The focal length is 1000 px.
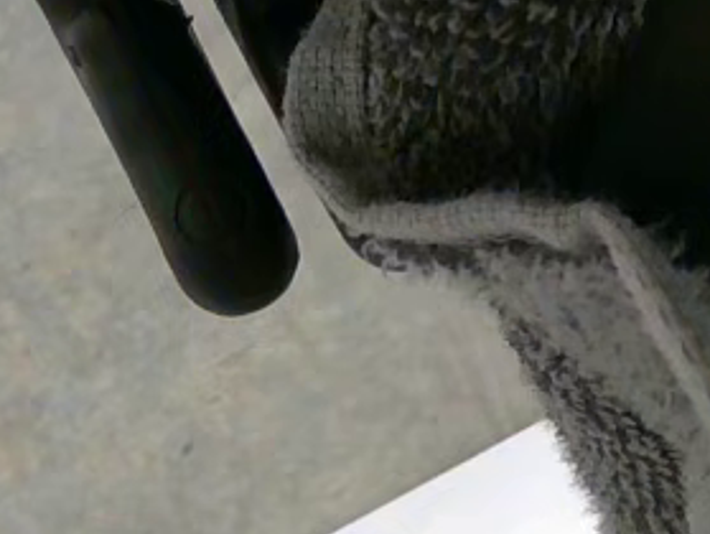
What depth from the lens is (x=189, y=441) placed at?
0.691 m

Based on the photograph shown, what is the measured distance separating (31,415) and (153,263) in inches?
4.80

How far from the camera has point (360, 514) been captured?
2.338ft

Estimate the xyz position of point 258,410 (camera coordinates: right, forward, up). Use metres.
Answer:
(-0.063, 0.698, -0.098)

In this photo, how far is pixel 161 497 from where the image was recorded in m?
0.690

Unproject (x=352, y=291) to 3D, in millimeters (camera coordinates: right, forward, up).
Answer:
(0, 704, -17)

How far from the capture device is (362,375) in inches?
27.94

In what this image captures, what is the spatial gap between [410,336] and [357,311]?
0.140ft

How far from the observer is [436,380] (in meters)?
0.719

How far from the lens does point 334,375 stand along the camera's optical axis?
2.315 feet

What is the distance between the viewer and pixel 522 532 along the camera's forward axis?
1.900ft

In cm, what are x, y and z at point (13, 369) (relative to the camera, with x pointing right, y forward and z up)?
(-21.0, 66.9, -6.5)

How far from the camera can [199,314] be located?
2.254ft

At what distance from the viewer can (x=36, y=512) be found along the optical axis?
67.7 cm
